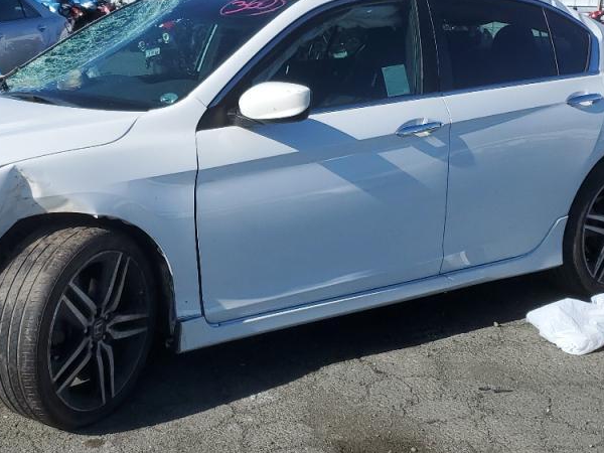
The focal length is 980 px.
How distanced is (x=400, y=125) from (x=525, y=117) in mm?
786

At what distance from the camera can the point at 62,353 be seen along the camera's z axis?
344 centimetres

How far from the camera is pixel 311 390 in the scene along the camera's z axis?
13.5 feet

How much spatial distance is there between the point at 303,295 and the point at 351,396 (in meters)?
0.46

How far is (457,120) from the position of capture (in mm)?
4441

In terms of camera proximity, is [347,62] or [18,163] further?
[347,62]

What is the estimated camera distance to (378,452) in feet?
11.8

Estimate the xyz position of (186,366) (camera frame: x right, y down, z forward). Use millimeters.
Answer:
(-503, 614, 4261)

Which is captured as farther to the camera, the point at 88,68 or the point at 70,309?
the point at 88,68

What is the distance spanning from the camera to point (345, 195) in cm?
407

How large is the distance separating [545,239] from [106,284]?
2367 millimetres

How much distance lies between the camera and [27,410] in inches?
133

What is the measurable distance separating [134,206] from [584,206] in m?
2.53

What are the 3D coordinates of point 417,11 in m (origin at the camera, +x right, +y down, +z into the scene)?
(0.51, -0.97, 4.55)

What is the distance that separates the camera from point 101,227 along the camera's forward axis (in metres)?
3.52

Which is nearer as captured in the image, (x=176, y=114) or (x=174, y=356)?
(x=176, y=114)

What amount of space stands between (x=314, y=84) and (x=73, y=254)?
1.32 metres

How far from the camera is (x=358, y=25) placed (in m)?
4.32

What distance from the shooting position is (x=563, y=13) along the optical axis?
518 cm

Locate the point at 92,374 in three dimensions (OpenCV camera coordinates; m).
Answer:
(-0.78, 0.55, 3.60)

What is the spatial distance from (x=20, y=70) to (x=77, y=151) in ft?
4.36
